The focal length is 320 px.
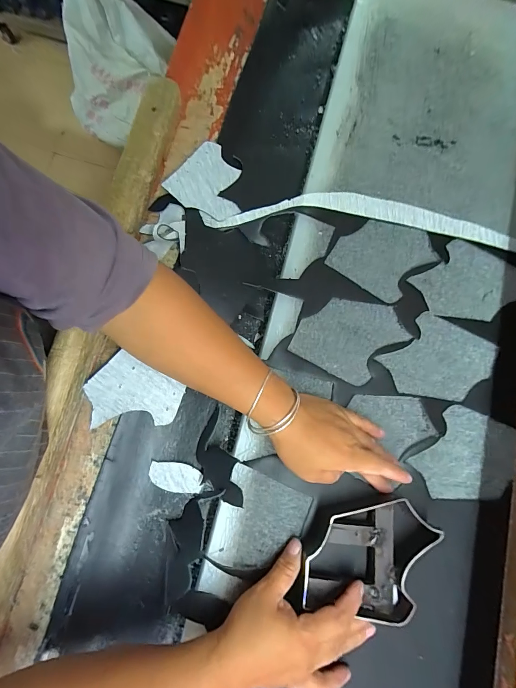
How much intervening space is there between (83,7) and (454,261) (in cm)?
141.9

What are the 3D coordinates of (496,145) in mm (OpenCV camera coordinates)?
(322, -272, 470)

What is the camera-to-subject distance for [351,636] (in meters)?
0.337

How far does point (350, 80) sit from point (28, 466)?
2.017ft

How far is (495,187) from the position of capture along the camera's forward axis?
0.463 metres

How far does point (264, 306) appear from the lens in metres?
0.439

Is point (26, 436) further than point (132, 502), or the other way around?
point (132, 502)

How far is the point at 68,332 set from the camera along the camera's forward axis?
13.38 inches

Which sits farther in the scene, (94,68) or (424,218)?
(94,68)

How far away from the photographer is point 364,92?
0.469 meters

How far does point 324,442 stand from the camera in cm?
33.0

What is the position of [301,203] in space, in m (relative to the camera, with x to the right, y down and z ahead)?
(0.055, -0.186, 0.431)

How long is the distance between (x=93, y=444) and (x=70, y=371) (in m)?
0.094

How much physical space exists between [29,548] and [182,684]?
21.1 cm

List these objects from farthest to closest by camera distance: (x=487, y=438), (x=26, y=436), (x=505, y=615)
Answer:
(x=487, y=438)
(x=505, y=615)
(x=26, y=436)

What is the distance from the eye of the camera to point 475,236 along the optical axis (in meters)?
0.449

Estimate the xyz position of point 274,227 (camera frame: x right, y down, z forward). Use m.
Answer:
(0.020, -0.161, 0.448)

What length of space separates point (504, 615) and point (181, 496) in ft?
1.110

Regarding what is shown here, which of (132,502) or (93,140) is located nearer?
(132,502)

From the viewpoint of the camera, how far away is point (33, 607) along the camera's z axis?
13.16 inches

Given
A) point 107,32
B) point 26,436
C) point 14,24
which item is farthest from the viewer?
point 14,24

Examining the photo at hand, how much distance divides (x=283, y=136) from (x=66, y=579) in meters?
0.628

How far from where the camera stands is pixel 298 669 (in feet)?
0.993
